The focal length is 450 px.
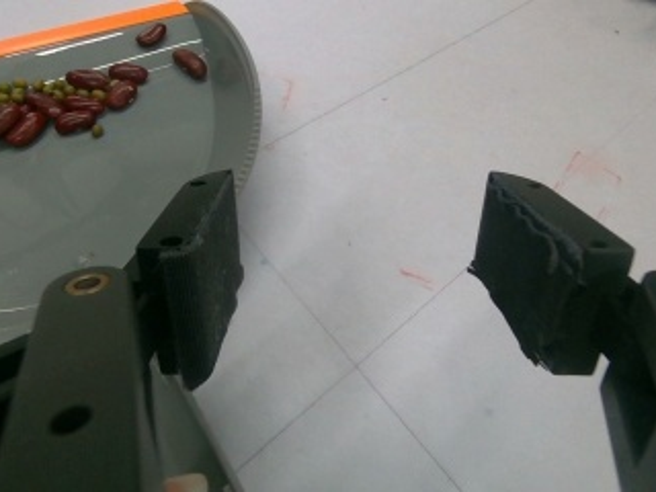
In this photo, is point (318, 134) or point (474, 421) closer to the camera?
point (474, 421)

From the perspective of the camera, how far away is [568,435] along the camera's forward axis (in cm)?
14.9

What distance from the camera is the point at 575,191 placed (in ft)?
0.655

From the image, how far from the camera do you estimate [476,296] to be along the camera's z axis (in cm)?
16.9

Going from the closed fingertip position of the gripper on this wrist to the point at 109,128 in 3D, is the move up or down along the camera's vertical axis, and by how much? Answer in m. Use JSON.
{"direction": "up", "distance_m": 0.044}

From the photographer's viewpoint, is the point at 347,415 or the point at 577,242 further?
the point at 347,415

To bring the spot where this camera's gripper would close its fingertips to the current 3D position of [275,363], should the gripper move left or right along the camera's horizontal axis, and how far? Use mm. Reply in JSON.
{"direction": "left", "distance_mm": 23}

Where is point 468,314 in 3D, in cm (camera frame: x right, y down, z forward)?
(5.2, 2.6, 16.5)

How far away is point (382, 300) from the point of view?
0.537 feet

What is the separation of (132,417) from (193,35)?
20.6 centimetres

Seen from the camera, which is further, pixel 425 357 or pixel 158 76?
pixel 158 76

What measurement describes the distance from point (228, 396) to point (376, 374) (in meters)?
0.049

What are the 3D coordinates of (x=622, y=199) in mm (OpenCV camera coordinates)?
(135, -21, 202)

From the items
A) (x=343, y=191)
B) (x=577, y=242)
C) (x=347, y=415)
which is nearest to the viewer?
(x=577, y=242)

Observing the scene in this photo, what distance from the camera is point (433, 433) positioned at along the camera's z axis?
144 mm

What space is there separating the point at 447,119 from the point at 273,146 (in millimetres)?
84

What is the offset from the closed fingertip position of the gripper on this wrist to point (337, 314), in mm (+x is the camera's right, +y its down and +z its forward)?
(-2, 29, 51)

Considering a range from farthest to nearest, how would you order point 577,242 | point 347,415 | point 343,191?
point 343,191
point 347,415
point 577,242

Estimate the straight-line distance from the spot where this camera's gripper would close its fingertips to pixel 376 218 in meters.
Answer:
0.073

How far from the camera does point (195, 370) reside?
0.078 meters

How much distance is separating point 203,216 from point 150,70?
148 mm

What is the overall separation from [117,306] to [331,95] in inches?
6.47

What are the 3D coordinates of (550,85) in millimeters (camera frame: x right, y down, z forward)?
(117, -85, 232)

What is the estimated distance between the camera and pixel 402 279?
169 mm

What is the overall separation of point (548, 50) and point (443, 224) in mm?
139

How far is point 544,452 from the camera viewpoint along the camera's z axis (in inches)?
5.74

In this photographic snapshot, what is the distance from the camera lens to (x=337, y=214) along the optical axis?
0.178 metres
